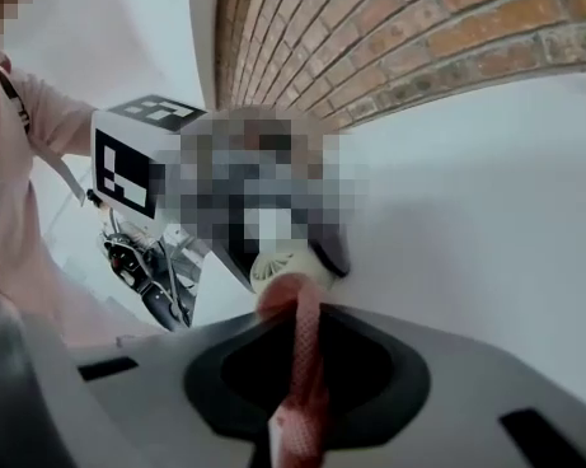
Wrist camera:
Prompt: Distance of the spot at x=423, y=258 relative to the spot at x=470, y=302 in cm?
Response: 4.4 cm

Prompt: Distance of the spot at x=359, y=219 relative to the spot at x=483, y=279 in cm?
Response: 13.3 cm

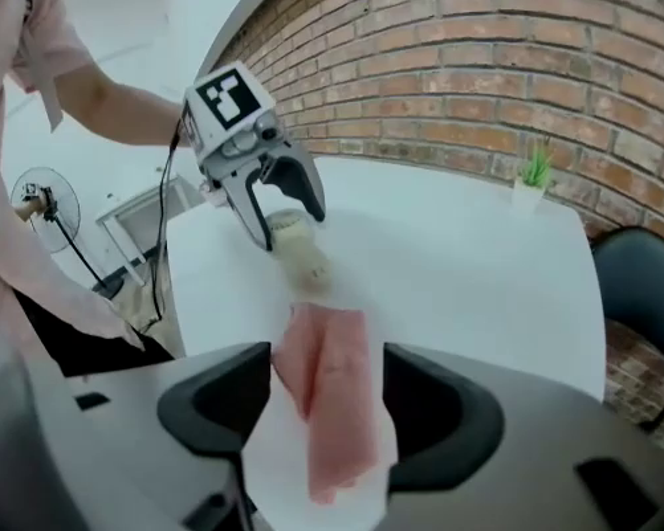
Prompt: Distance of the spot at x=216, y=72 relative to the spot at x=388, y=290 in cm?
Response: 27.3 cm

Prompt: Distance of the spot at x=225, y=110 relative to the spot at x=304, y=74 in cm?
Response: 66.8 cm

